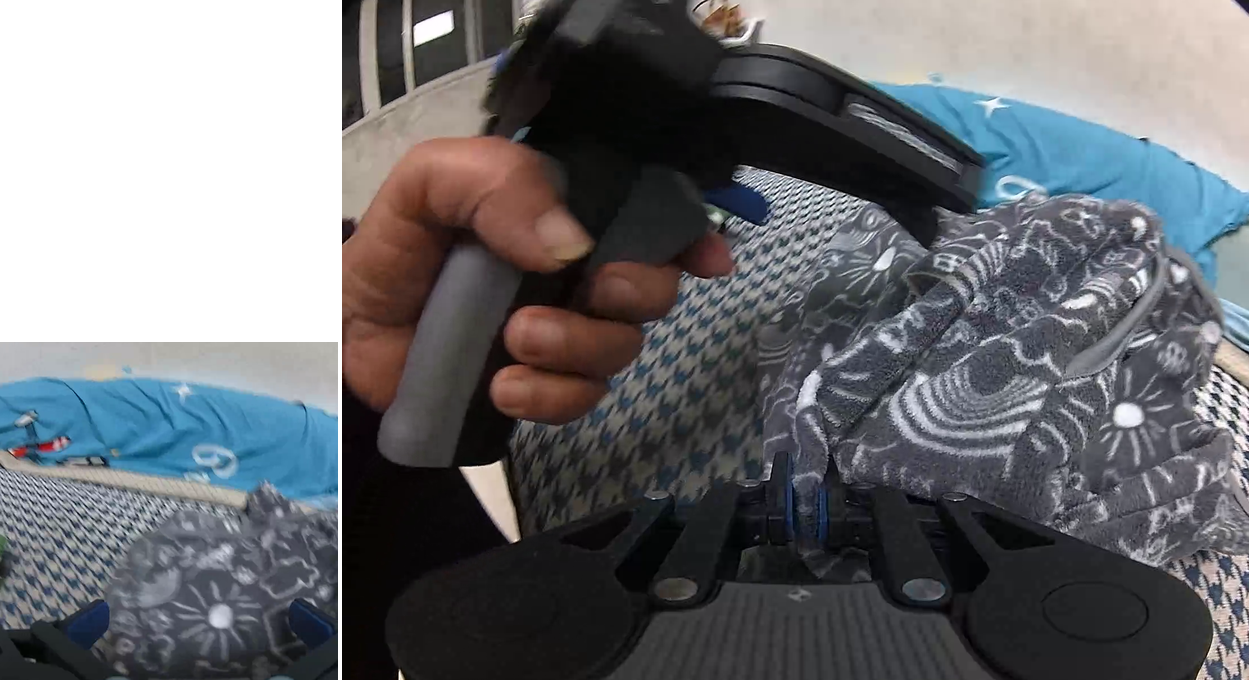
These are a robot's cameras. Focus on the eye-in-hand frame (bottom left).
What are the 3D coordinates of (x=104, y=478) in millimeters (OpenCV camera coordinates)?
(-112, -57, 469)

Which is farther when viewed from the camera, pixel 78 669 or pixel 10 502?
pixel 10 502

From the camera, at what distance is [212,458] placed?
1.467 ft

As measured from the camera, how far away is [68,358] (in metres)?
0.533

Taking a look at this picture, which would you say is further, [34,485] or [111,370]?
[111,370]

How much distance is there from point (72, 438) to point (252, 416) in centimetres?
33.4

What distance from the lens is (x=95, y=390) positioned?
471mm

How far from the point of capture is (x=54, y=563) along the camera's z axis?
314 millimetres

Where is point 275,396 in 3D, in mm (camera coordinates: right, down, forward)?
(193, -220, 461)

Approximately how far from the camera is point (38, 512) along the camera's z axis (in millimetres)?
398

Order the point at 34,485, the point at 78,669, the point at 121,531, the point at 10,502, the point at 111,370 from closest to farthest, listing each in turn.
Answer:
the point at 78,669, the point at 121,531, the point at 10,502, the point at 34,485, the point at 111,370

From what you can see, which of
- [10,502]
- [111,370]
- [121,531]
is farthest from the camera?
[111,370]

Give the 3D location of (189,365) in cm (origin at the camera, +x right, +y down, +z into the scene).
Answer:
(3.3, -28.3, 48.2)

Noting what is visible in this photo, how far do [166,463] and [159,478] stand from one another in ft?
0.094

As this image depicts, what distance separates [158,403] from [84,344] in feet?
0.855

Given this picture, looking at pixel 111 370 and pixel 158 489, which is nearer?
pixel 158 489

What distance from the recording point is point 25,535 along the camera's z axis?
0.353 meters

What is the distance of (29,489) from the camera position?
1.474 ft

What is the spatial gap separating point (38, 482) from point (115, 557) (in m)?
0.254

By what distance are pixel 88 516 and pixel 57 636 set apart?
0.326 meters

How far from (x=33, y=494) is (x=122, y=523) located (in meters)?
0.185

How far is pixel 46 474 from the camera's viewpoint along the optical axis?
0.490 metres

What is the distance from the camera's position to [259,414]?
0.415 meters
